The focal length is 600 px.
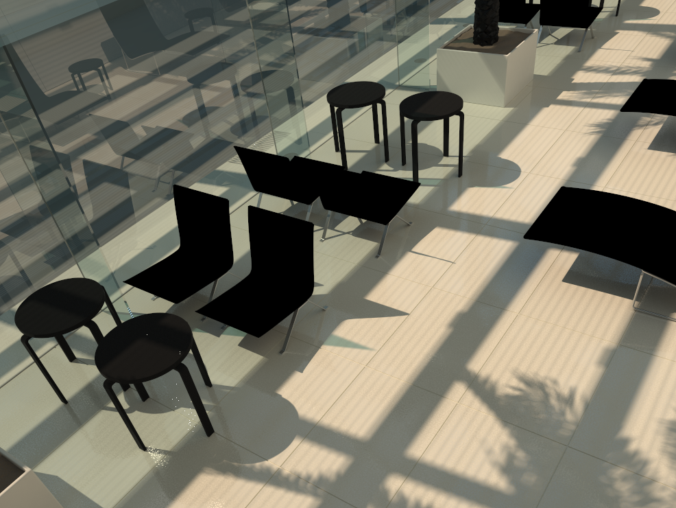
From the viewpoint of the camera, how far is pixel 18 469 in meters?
3.56

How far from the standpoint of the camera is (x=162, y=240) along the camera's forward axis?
20.5ft

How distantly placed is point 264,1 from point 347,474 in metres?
4.71

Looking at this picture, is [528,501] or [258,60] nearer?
[528,501]

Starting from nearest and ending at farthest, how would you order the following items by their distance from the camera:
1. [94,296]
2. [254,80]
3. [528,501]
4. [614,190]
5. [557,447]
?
[528,501] → [557,447] → [94,296] → [614,190] → [254,80]

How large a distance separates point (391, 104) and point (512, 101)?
1645mm

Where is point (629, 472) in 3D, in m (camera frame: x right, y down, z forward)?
(1.90, 1.40, 3.69)

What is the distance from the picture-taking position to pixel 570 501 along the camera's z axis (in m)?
3.57

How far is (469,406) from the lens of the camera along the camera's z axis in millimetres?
4294

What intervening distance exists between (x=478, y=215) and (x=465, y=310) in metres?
1.51

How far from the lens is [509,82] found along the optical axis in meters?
8.33

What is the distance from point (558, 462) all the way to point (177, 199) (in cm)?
404

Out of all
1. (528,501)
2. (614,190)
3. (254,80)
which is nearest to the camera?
(528,501)

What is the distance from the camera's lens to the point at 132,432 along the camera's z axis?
4.19 meters

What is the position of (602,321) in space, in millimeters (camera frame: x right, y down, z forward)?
(2163, 549, 4868)

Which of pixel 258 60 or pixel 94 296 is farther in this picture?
pixel 258 60

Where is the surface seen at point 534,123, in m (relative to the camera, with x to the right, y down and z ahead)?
(2.46, -1.59, 7.91)

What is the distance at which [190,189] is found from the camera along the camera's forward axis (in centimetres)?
568

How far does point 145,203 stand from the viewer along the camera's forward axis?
598cm

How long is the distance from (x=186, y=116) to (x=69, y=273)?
6.30 ft

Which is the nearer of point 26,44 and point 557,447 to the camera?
point 557,447

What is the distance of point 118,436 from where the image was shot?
4450 millimetres

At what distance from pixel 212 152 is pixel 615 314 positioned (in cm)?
425
